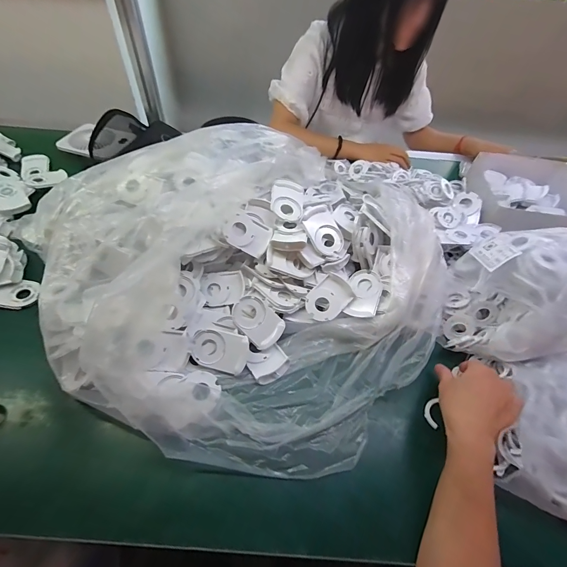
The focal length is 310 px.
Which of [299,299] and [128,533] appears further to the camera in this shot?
[299,299]

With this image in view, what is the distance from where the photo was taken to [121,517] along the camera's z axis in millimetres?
349

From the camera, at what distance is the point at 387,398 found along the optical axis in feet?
1.56

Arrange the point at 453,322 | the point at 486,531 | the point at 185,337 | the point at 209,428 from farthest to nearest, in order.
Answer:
the point at 453,322 > the point at 185,337 > the point at 209,428 > the point at 486,531

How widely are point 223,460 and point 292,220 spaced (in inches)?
14.53

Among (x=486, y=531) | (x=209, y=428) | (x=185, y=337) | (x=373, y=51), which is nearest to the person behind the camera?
(x=486, y=531)

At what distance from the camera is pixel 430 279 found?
1.666 feet

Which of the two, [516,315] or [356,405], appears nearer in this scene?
[356,405]

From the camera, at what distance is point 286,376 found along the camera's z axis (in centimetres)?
46.3

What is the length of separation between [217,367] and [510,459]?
403mm

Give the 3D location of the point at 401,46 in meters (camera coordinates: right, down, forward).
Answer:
(0.297, -0.599, 0.783)

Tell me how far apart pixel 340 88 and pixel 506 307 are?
76.4 cm

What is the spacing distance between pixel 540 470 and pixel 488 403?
0.347 feet

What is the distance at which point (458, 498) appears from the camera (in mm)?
335

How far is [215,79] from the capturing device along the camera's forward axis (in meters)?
1.62

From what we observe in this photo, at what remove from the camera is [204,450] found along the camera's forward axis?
385mm

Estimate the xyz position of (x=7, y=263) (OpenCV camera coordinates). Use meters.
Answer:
(-0.473, -0.034, 0.532)

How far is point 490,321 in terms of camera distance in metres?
0.51

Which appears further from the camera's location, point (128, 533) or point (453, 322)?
point (453, 322)

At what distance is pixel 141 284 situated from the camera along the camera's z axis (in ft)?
1.43

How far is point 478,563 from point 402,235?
41.2 centimetres

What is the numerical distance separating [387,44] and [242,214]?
63.4cm

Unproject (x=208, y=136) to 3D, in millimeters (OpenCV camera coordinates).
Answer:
(-148, -290, 613)
